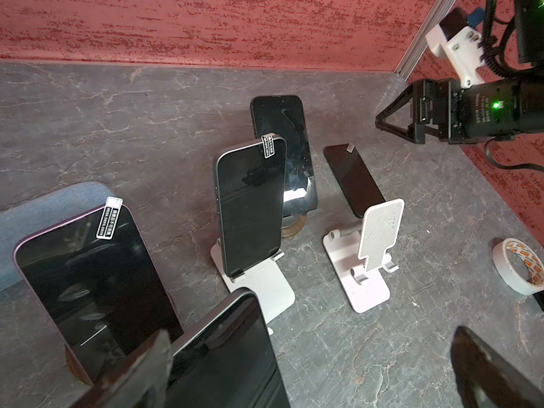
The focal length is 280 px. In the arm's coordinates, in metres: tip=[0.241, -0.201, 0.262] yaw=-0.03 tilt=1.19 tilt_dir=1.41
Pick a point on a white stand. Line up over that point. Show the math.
White stand: pixel (262, 278)
Going straight down, the gripper lands at: (244, 395)
Gap right in the picture ≈ 0.021 m
Gap up in the picture ≈ 0.125 m
Picture right, in the arm's axes = (cos(yaw), sin(yaw)) = (cos(-0.03), sin(-0.03)) = (1.000, -0.030)
Picture up, in the arm's axes = (-sin(yaw), cos(yaw)) = (0.030, 1.000)
Move = gap right · picture right + gap up · picture up = 0.021 · (1.000, -0.030) + 0.125 · (0.030, 1.000) = (0.025, 0.124) m
Target = tip + move = (0.241, -0.201) + (0.025, 0.124) = (0.266, -0.077) m
Distance to move = √(0.025² + 0.124²) = 0.126 m
Lined up before moving (within 0.02 m)? 0.126 ≥ 0.02, so no
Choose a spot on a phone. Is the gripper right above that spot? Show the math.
Phone: pixel (360, 189)
Going straight down, the gripper lands at: (244, 395)
Gap right in the picture ≈ 0.180 m
Gap up in the picture ≈ 0.298 m
Picture right, in the arm's axes = (cos(yaw), sin(yaw)) = (cos(-0.03), sin(-0.03)) = (1.000, -0.030)
Picture up, in the arm's axes = (-sin(yaw), cos(yaw)) = (0.030, 1.000)
Move = gap right · picture right + gap up · picture up = 0.180 · (1.000, -0.030) + 0.298 · (0.030, 1.000) = (0.189, 0.293) m
Target = tip + move = (0.241, -0.201) + (0.189, 0.293) = (0.430, 0.092) m
Distance to move = √(0.189² + 0.293²) = 0.349 m
Lined up (within 0.02 m)? 0.349 ≥ 0.02, so no
